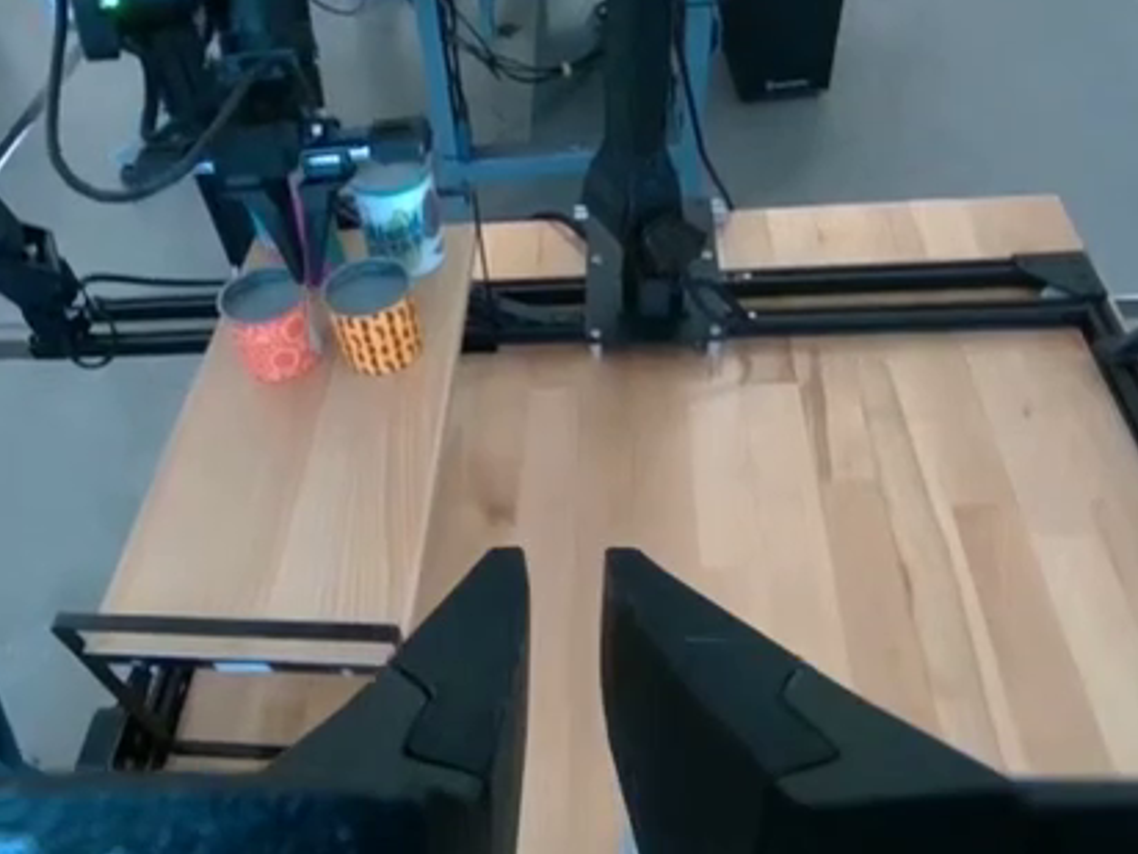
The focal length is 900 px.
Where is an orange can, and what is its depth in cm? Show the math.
Location: (263, 299)
Edge pixels: (260, 269), (274, 379)
Size in the image = sqrt((274 - 260)^2 + (379 - 269)^2) = 111 px
Real size ≈ 8.1 cm
Distance = focal length * real size / size in the image = 900 * 8.1 / 111 = 65.7 cm
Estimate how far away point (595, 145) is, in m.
2.357
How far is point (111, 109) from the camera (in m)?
3.186
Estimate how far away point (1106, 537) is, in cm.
64.1
